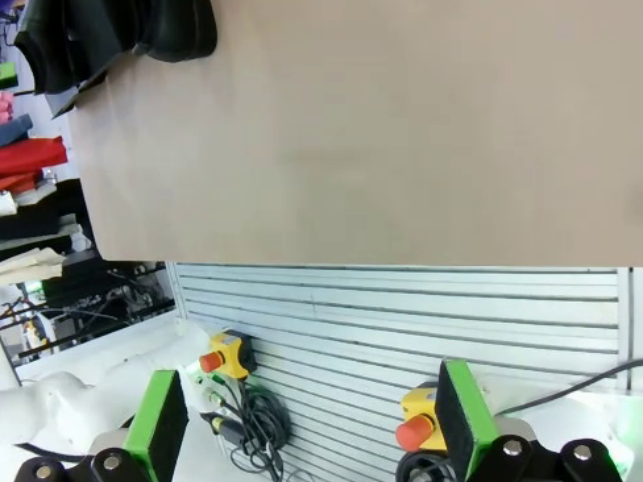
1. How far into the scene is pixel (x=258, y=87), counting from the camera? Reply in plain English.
The distance between the lens and pixel (x=258, y=87) is 52.2 cm.
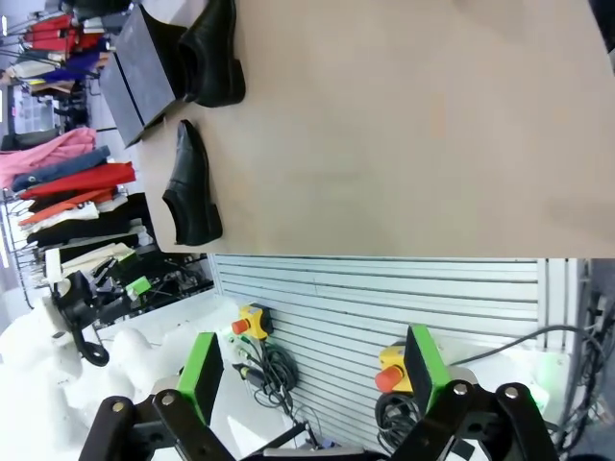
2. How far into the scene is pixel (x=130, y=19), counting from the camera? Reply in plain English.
The distance between the lens and pixel (x=130, y=19) is 60.1 cm.
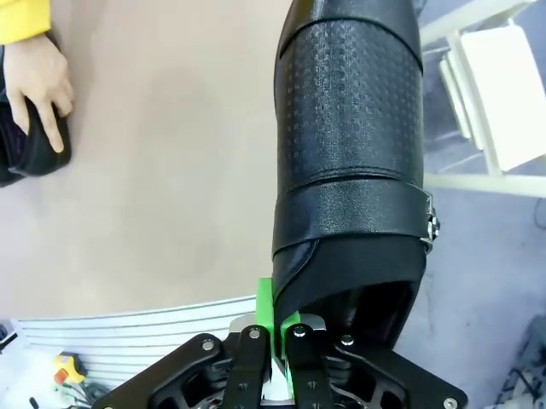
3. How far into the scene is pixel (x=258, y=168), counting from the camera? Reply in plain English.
The distance between the lens and pixel (x=258, y=168) is 37.8 cm.
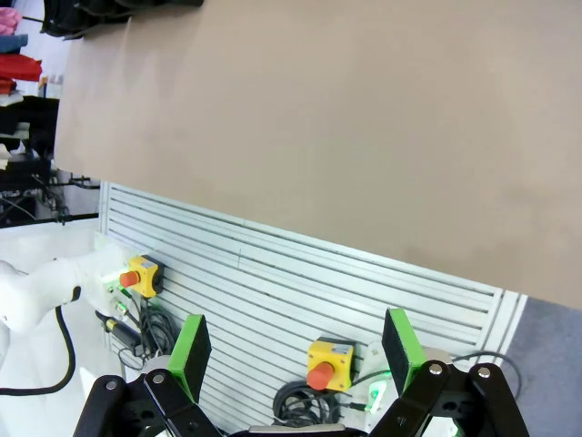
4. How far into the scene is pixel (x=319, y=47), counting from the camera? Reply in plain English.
The distance between the lens and pixel (x=319, y=47) is 39.4 cm.
